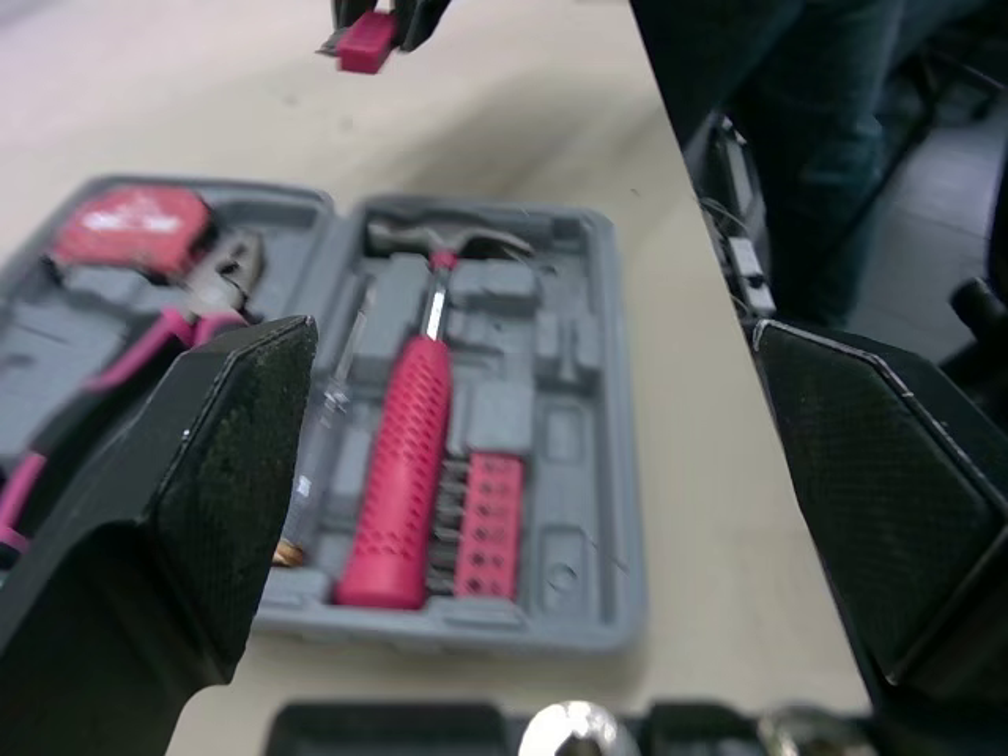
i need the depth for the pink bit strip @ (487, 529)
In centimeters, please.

About 17.7 cm

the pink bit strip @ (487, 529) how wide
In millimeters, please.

About 17 mm

